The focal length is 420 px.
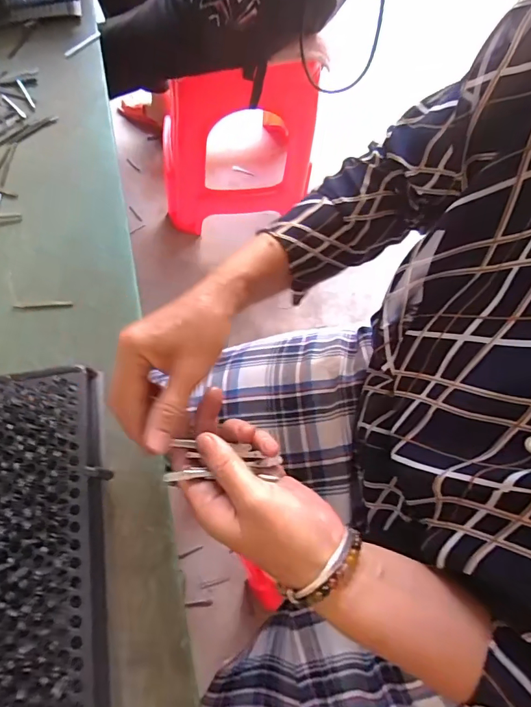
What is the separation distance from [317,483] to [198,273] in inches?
31.94

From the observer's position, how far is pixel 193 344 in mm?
283

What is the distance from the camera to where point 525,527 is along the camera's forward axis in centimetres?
26.3

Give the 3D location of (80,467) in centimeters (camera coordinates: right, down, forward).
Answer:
(-14.9, 8.4, 31.6)

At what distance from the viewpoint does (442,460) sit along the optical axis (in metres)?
0.301

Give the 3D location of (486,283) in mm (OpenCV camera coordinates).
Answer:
(133, -49, 285)

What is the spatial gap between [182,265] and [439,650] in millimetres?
990

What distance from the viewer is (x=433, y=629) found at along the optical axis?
28.1 cm

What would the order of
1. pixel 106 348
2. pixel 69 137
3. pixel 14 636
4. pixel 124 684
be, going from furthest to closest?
1. pixel 69 137
2. pixel 106 348
3. pixel 124 684
4. pixel 14 636

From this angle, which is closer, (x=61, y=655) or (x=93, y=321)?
(x=61, y=655)

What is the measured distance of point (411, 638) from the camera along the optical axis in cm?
27.5

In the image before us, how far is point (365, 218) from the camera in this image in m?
0.358

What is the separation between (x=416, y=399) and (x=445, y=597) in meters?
0.124

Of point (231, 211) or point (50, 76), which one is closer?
point (50, 76)

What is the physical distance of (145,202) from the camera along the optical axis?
1.171m

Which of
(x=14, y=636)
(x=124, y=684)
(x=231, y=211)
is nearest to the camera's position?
(x=14, y=636)

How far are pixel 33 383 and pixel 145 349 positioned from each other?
12.3cm

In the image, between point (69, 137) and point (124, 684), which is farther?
point (69, 137)

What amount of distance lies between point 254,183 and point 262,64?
547 mm

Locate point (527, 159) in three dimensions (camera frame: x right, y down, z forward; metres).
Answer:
(0.136, -0.108, 0.240)

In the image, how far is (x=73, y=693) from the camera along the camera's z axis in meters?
0.278

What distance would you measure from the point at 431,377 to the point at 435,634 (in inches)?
6.07

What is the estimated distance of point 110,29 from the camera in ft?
2.235
